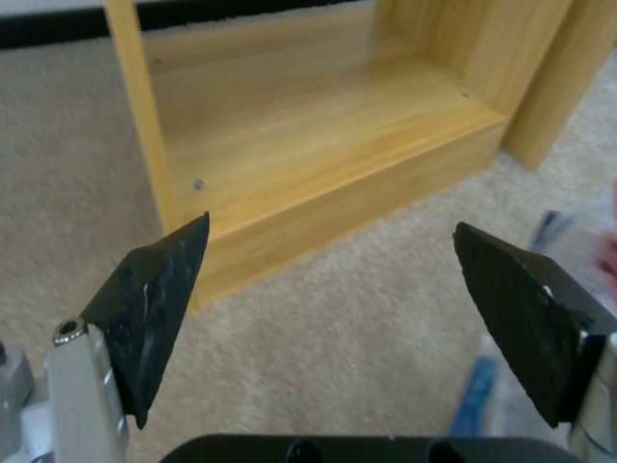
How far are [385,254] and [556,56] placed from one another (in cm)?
42.6

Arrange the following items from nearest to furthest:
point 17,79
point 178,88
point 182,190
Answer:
1. point 182,190
2. point 178,88
3. point 17,79

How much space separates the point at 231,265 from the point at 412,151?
300mm

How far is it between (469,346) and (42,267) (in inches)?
23.20

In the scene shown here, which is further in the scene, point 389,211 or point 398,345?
point 389,211

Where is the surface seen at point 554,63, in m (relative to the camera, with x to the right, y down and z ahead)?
(0.451, -0.233, 0.564)

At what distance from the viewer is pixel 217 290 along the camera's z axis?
15.94 inches

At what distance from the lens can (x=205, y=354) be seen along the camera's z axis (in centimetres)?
38.3

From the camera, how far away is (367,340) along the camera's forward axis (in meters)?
0.41

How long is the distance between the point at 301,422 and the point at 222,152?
28.0 centimetres

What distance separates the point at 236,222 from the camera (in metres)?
0.37

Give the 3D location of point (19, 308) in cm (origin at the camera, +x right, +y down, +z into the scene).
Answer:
(-35.5, 6.9, 38.4)

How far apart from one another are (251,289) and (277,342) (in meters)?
0.07

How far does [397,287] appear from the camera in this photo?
463mm

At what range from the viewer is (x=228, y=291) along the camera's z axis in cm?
41.9

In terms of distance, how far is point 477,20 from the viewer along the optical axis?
0.58 m

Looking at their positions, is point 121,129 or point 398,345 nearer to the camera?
point 398,345

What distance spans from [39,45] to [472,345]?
3.063ft

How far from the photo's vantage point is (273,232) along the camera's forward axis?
400mm

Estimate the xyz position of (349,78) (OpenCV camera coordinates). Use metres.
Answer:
(0.080, -0.221, 0.588)

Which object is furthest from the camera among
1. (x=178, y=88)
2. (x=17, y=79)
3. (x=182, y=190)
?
(x=17, y=79)

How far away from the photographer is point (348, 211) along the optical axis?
463 millimetres

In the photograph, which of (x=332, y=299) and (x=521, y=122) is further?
(x=521, y=122)
